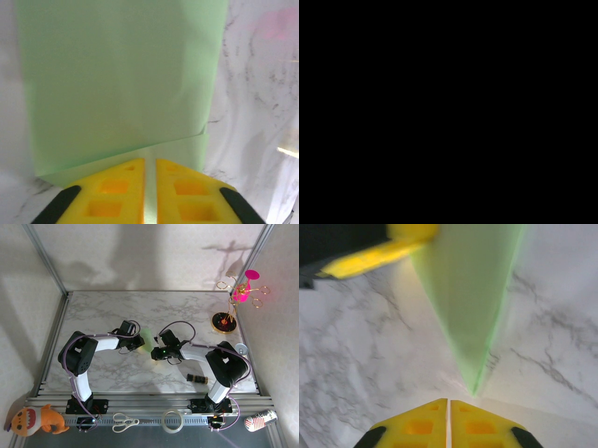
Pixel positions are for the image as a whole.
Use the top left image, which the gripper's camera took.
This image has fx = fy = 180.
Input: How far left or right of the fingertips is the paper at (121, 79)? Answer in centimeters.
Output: 1.2cm to the left.
